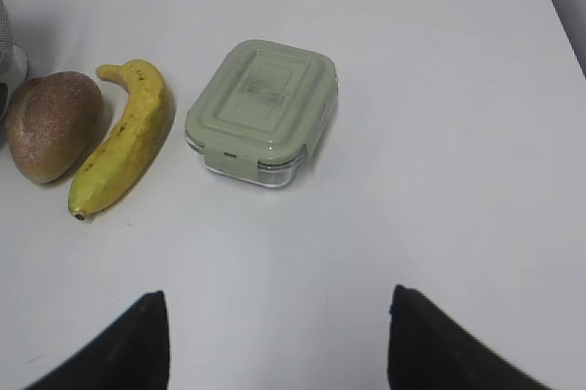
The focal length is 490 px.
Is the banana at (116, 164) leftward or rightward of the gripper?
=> Left.
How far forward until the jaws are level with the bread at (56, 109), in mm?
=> Roughly 313 mm.
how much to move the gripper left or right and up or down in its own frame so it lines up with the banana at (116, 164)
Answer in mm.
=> Left by 128 mm and down by 52 mm.
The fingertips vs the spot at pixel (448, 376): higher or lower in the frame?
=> Higher.
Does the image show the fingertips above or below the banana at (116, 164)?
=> Below.
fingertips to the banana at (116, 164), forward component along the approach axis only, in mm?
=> Roughly 294 mm.
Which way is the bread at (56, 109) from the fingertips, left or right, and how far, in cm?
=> Left by 17.5 cm.
